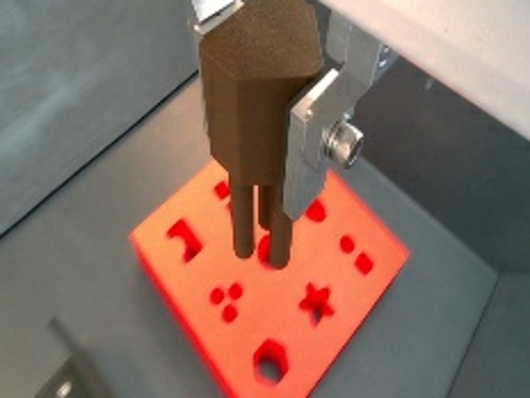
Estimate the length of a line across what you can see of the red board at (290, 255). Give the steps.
Real size ≈ 23.6 cm
Opposite edges: (195, 344), (356, 195)
Size in pixels = √((356 - 195)² + (344 - 195)²) = 219 px
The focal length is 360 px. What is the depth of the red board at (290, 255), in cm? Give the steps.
Distance = focal length × real size / size in pixels = 360 × 23.6 / 219 = 38.8 cm
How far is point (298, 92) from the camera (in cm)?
11.7
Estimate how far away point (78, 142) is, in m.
0.502
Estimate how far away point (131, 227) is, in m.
0.474
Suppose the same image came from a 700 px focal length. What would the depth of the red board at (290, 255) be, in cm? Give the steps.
Distance = focal length × real size / size in pixels = 700 × 23.6 / 219 = 75.4 cm
